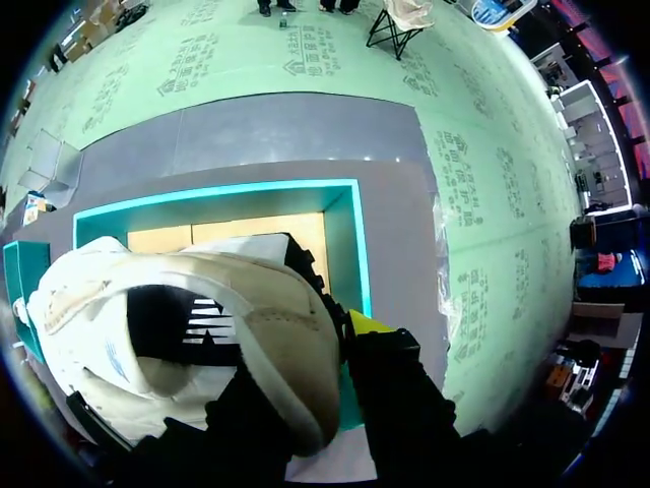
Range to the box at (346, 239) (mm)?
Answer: 233 millimeters
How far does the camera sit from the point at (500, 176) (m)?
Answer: 1.583 meters
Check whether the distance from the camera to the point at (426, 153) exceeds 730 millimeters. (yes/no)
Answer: yes
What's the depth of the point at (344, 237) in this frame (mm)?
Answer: 239 millimeters
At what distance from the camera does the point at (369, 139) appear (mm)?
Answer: 1243 millimeters
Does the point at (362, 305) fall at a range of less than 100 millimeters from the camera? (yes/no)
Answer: no
